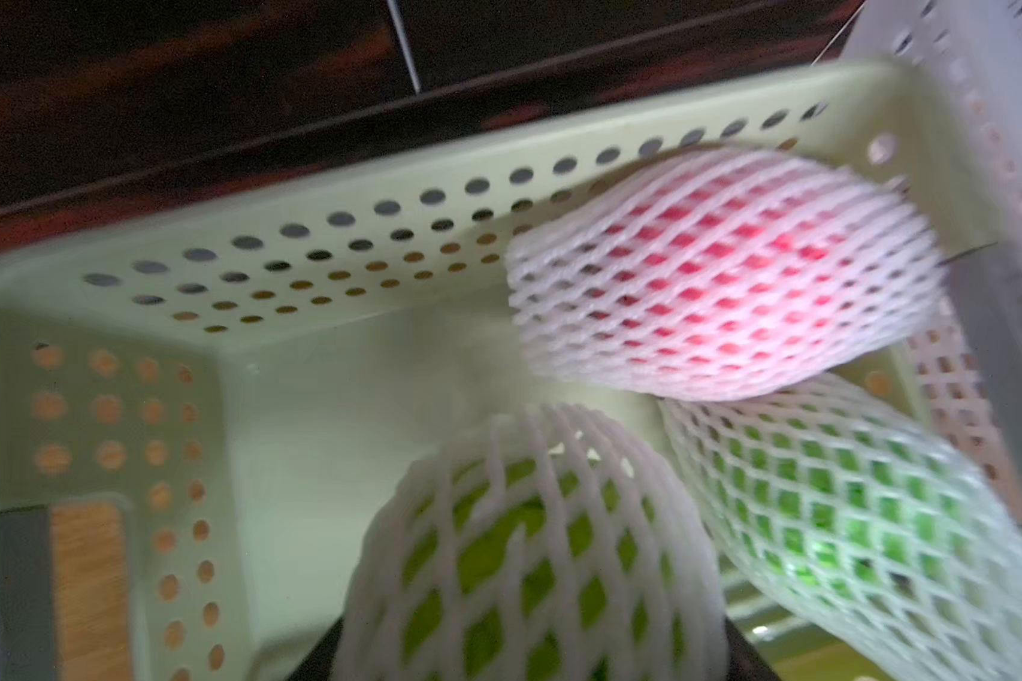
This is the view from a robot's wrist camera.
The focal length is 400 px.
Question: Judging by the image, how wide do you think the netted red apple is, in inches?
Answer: 3.0 inches

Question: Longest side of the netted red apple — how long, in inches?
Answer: 5.0 inches

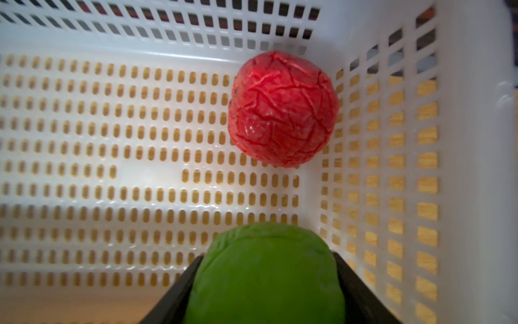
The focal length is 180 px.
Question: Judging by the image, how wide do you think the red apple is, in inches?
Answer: 2.3 inches

